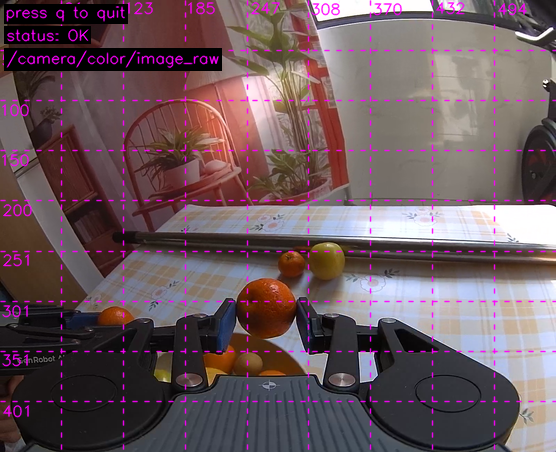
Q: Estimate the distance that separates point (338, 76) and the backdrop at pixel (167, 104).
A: 0.824 m.
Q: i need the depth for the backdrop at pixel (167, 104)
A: 0.790 m.
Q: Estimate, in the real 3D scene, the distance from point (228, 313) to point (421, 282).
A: 0.251 m.
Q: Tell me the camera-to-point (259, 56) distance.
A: 0.808 m.
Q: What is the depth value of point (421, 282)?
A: 0.267 m.
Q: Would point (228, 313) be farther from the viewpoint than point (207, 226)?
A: Nope.
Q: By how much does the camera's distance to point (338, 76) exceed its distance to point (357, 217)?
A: 0.630 m.
